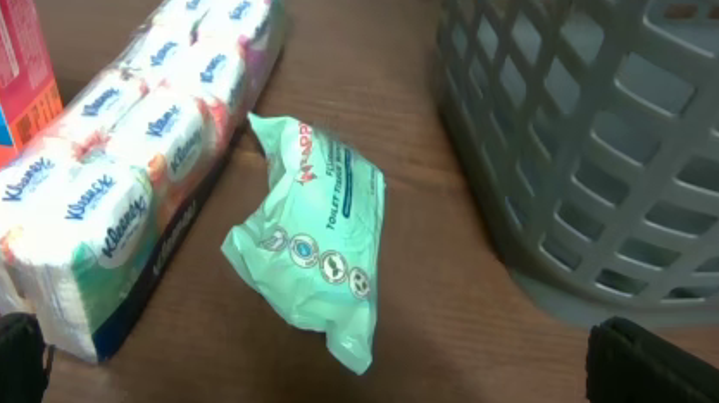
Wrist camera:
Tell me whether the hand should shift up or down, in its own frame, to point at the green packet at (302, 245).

down

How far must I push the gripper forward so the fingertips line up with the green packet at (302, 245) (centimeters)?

11.8

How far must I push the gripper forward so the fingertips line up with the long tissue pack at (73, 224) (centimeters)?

9.7

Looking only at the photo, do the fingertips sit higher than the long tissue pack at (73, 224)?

no

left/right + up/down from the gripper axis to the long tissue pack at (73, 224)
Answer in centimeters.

left by 8.7, down by 4.0

